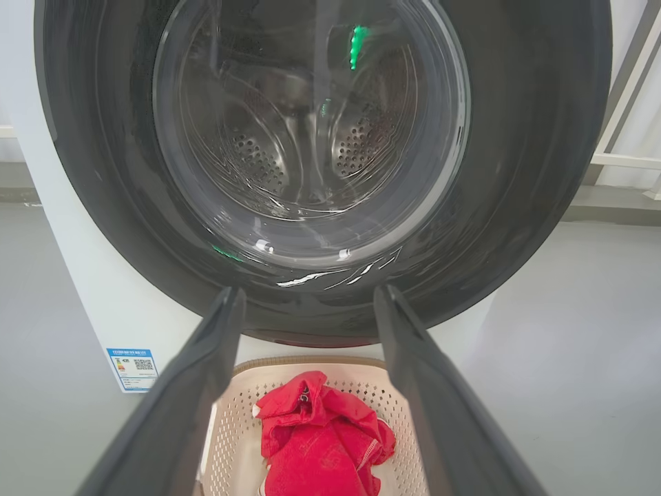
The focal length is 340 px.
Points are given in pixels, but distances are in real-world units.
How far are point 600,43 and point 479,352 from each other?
0.67m

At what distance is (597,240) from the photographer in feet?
4.52

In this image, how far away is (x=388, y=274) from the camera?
1.434 ft

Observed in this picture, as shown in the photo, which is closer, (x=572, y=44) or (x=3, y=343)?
(x=572, y=44)

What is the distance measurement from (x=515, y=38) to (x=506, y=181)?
12.9 centimetres

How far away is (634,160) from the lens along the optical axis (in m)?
1.43

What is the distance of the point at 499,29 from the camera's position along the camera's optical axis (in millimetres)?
305

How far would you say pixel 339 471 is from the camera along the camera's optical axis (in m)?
0.43

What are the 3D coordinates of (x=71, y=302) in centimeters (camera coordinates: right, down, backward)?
(-63.3, 13.2, -76.2)

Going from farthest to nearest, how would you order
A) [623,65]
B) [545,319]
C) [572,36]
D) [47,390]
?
[623,65] > [545,319] > [47,390] > [572,36]

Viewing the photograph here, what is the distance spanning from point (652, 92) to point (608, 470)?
1.46 m

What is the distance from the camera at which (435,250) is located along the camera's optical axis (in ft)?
1.37

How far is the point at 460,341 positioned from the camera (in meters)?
0.58

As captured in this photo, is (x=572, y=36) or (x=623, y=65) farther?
(x=623, y=65)

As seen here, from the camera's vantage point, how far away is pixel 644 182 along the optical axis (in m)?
1.49

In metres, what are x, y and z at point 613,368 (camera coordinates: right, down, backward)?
(0.673, 0.287, -0.790)

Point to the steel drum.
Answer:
(295, 151)

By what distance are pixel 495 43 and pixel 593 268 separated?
3.881 feet
